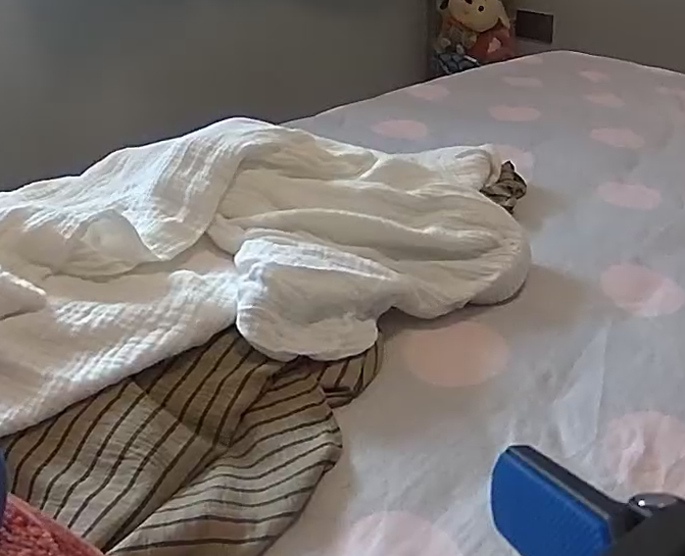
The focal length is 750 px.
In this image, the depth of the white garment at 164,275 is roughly 19 in.
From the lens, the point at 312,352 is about 18 in away.
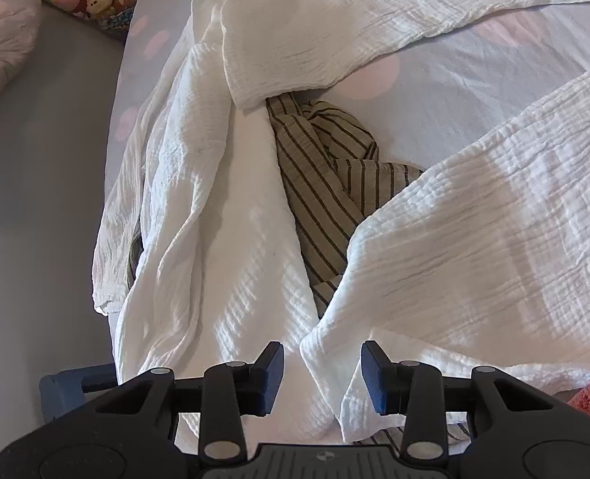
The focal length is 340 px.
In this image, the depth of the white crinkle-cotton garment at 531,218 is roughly 8 in.
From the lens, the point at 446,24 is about 10 in away.
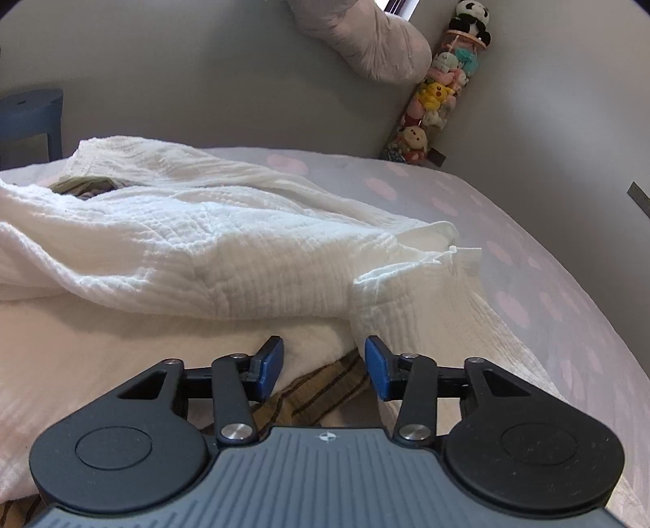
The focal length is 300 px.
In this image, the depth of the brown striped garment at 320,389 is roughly 6 in.
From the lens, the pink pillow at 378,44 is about 44 in away.
